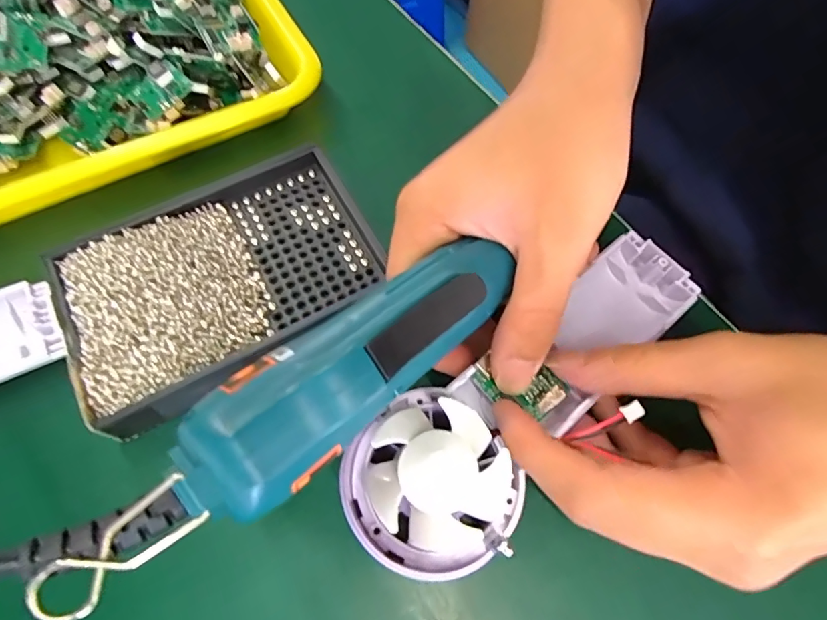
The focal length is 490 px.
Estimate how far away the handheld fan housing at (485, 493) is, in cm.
19.6
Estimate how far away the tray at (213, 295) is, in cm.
22.2
